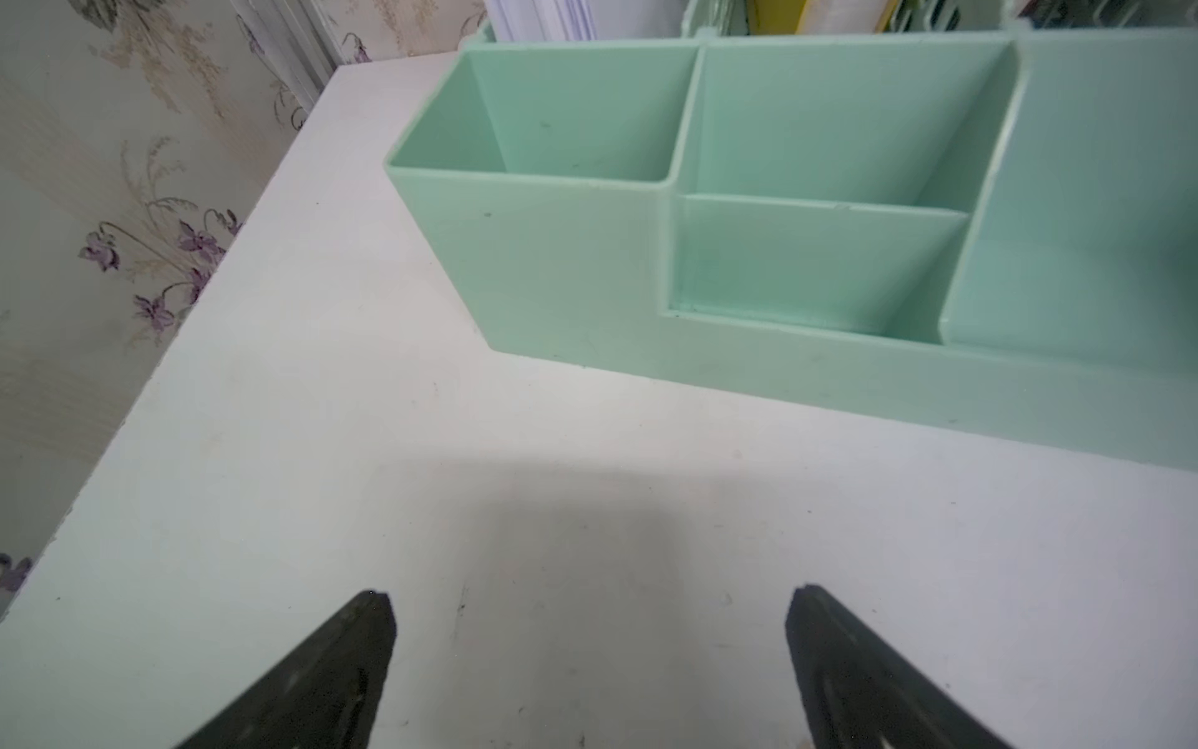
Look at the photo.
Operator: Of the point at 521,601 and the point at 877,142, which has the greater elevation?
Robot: The point at 877,142
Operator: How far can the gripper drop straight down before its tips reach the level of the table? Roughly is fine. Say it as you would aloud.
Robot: Five centimetres
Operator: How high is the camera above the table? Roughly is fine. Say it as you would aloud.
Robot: Sixteen centimetres
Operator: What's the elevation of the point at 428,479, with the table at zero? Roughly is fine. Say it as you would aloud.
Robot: Zero centimetres
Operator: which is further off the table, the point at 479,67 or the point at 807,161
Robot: The point at 479,67
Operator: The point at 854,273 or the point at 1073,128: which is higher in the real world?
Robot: The point at 1073,128
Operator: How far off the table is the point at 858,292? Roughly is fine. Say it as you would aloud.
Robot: Three centimetres
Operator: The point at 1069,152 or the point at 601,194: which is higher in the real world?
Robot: The point at 601,194
